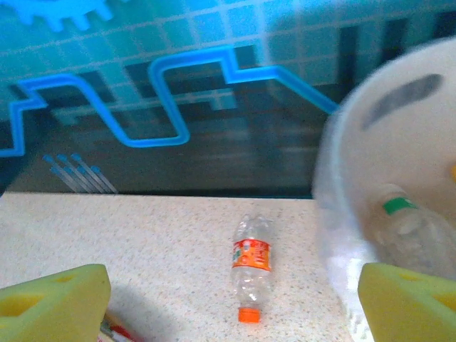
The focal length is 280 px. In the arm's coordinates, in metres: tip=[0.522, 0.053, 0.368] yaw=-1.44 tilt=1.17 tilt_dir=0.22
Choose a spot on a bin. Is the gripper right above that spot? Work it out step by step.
Bin: at (342, 235)
Where the gripper would land: below the image
Error right in the image ≈ 0.049 m
Error up in the image ≈ 0.040 m
Image right, in the arm's axes = (cos(yaw), sin(yaw)) = (cos(-1.44), sin(-1.44)) = (0.130, -0.991)
Image up, in the arm's axes = (-sin(yaw), cos(yaw)) = (0.991, 0.130)
Move = error right * image right + error up * image up = 0.049 * (0.130, -0.991) + 0.040 * (0.991, 0.130) = (0.046, -0.043) m
Goal = tip + move = (0.522, 0.053) + (0.046, -0.043) = (0.568, 0.010) m
Distance to move = sqrt(0.046^2 + (-0.043)^2) = 0.063 m
Lined up (within 0.02 m)? 0.063 >= 0.02, so no
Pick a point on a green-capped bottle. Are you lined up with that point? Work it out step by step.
Green-capped bottle: at (410, 228)
Where the gripper would land: below the image
Error right in the image ≈ 0.152 m
Error up in the image ≈ 0.119 m
Image right, in the arm's axes = (cos(yaw), sin(yaw)) = (cos(-1.44), sin(-1.44)) = (0.130, -0.991)
Image up, in the arm's axes = (-sin(yaw), cos(yaw)) = (0.991, 0.130)
Move = error right * image right + error up * image up = 0.152 * (0.130, -0.991) + 0.119 * (0.991, 0.130) = (0.138, -0.135) m
Goal = tip + move = (0.522, 0.053) + (0.138, -0.135) = (0.660, -0.082) m
Distance to move = sqrt(0.138^2 + (-0.135)^2) = 0.193 m
Lined up (within 0.02 m)? 0.193 >= 0.02, so no
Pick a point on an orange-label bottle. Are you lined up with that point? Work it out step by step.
Orange-label bottle: at (251, 263)
Where the gripper would land: below the image
Error right in the image ≈ -0.041 m
Error up in the image ≈ 0.128 m
Image right, in the arm's axes = (cos(yaw), sin(yaw)) = (cos(-1.44), sin(-1.44)) = (0.130, -0.991)
Image up, in the arm's axes = (-sin(yaw), cos(yaw)) = (0.991, 0.130)
Move = error right * image right + error up * image up = -0.041 * (0.130, -0.991) + 0.128 * (0.991, 0.130) = (0.122, 0.057) m
Goal = tip + move = (0.522, 0.053) + (0.122, 0.057) = (0.644, 0.110) m
Distance to move = sqrt(0.122^2 + 0.057^2) = 0.135 m
Lined up (within 0.02 m)? 0.135 >= 0.02, so no
